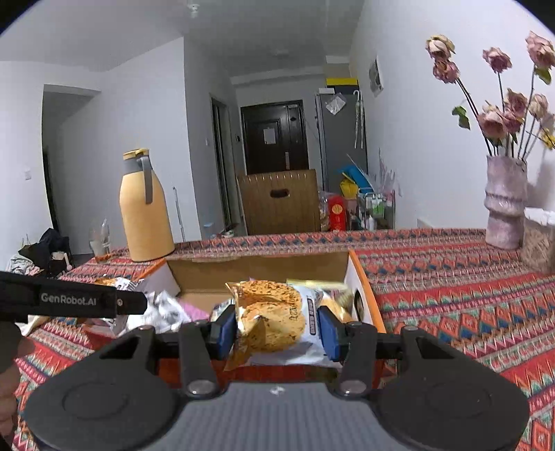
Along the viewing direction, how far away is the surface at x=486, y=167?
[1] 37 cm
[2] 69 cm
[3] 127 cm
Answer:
[2]
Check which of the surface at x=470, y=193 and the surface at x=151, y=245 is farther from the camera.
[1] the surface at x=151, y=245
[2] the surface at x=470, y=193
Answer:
[2]
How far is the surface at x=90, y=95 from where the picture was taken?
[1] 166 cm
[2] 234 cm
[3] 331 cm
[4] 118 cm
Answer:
[2]
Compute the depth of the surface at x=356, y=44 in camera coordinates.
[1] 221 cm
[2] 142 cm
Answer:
[1]
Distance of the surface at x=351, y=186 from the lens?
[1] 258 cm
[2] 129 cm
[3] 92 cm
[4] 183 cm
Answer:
[1]
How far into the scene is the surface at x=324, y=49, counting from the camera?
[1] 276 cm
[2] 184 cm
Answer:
[1]
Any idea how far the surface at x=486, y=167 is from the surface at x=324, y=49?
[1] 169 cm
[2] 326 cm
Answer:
[2]
